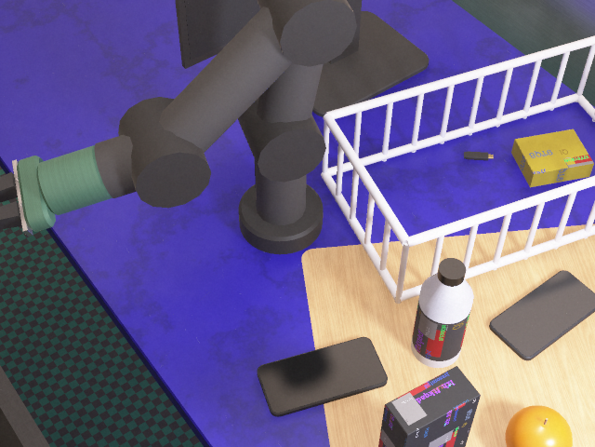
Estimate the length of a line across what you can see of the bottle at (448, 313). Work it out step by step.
True size: about 5.8 cm
Edges: (418, 308), (469, 317)
Size in the image = sqrt((469 - 418)^2 + (317 - 308)^2) = 52 px
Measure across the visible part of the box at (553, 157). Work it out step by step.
True size: about 9.5 cm
Edges: (518, 164), (586, 151)
Size in the image = sqrt((586 - 518)^2 + (164 - 151)^2) = 69 px
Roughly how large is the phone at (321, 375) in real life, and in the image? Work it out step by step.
True size: about 14.4 cm
Edges: (263, 393), (378, 359)
Size in the image = sqrt((378 - 263)^2 + (393 - 359)^2) = 120 px
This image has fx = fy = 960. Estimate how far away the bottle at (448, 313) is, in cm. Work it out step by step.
Distance = focal length * true size / size in the image = 960 * 5.8 / 52 = 107.1 cm
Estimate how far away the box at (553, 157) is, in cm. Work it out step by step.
Distance = focal length * true size / size in the image = 960 * 9.5 / 69 = 132.2 cm
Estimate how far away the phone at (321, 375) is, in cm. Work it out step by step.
Distance = focal length * true size / size in the image = 960 * 14.4 / 120 = 115.2 cm
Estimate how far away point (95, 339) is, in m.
2.270
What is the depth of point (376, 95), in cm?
146.3
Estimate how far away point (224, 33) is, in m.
1.293
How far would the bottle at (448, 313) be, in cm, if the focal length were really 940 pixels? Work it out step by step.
Distance = focal length * true size / size in the image = 940 * 5.8 / 52 = 104.8 cm
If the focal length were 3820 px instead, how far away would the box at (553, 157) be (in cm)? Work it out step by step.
Distance = focal length * true size / size in the image = 3820 * 9.5 / 69 = 525.9 cm
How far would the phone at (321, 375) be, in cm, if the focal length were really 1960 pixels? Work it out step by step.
Distance = focal length * true size / size in the image = 1960 * 14.4 / 120 = 235.2 cm
